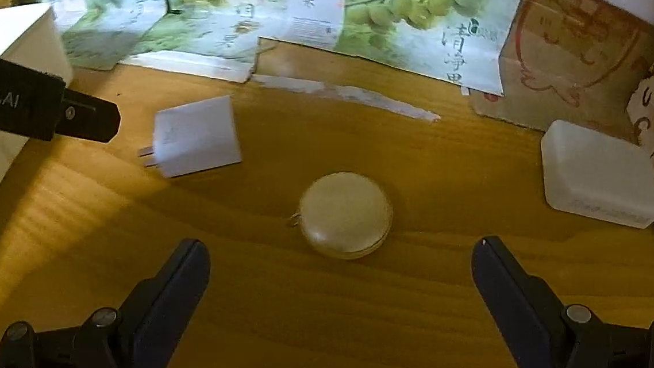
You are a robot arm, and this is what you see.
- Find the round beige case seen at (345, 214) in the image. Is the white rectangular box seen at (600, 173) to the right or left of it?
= right
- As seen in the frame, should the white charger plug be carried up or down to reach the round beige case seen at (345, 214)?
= down
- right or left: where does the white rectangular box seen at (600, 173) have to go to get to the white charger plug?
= left
